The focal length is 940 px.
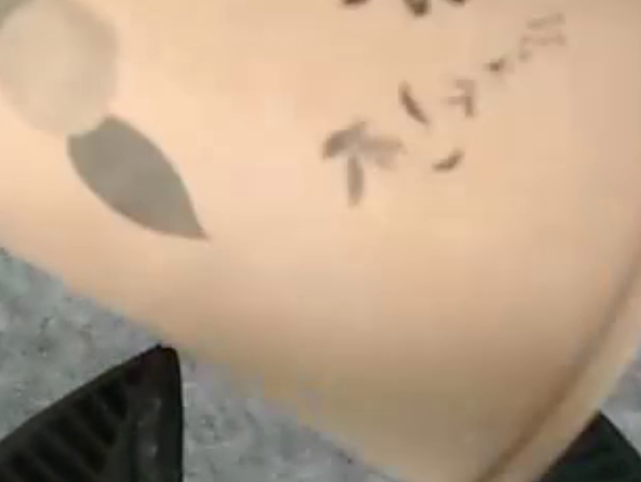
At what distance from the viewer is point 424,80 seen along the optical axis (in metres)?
0.090

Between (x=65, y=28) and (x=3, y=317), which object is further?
(x=3, y=317)

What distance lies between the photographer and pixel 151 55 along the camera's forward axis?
0.093 metres

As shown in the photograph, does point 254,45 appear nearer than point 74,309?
Yes

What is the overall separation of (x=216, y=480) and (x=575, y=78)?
0.409 feet

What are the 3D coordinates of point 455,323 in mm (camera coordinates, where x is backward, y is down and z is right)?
(-94, 8, 13)

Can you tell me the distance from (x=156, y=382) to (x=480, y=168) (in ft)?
0.186

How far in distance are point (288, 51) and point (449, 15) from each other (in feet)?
0.051

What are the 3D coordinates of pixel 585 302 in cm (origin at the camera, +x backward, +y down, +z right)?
(-9.2, 0.6, 2.5)

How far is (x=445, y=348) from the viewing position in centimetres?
9.5

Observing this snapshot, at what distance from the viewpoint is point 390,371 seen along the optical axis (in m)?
0.098

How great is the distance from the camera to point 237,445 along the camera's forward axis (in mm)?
184

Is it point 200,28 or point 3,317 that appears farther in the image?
point 3,317

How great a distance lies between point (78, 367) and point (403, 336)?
0.096 metres

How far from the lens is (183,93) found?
0.303 feet

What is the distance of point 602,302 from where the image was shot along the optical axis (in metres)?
0.091

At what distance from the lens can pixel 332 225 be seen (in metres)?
0.092
